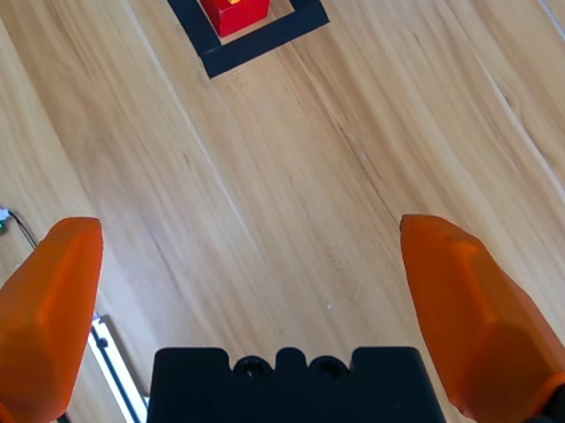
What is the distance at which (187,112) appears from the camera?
0.38 meters

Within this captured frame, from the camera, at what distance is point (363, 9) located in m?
0.40

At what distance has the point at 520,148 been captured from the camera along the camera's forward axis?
0.40 m

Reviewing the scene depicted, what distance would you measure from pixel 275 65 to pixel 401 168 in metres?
0.12

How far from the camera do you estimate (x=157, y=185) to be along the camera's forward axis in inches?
14.54

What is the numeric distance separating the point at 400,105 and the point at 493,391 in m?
0.31

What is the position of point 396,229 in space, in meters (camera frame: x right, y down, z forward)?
(0.081, 0.013, 0.384)

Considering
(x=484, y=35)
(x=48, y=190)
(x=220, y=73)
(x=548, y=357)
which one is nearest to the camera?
(x=548, y=357)

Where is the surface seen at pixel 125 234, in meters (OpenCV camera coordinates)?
(-0.111, 0.017, 0.362)

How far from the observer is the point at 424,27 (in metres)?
0.41

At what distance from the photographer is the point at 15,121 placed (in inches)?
14.33

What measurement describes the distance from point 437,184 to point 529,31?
14.3 cm

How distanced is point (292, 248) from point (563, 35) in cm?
26.7

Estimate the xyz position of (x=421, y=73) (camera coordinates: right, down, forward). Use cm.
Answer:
(10.4, -10.4, 40.1)

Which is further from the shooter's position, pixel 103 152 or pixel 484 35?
pixel 484 35

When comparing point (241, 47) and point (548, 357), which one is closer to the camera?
point (548, 357)

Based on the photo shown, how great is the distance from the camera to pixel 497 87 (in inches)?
15.98

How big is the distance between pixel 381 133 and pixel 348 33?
0.08 m

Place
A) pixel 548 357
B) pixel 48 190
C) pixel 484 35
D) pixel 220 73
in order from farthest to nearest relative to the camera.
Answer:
pixel 484 35
pixel 220 73
pixel 48 190
pixel 548 357

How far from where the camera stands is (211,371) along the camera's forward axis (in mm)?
77

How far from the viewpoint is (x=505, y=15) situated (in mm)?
414

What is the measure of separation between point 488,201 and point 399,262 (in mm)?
81

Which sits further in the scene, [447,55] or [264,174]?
[447,55]
